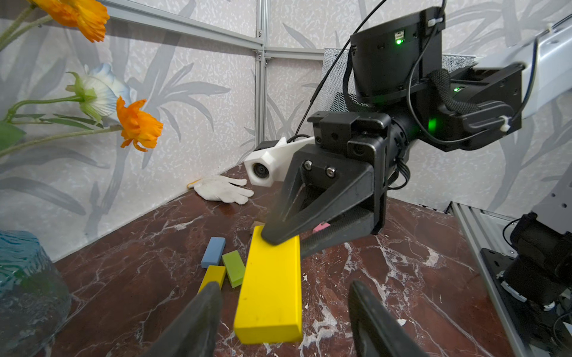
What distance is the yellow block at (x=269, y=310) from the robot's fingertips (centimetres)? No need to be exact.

1 cm

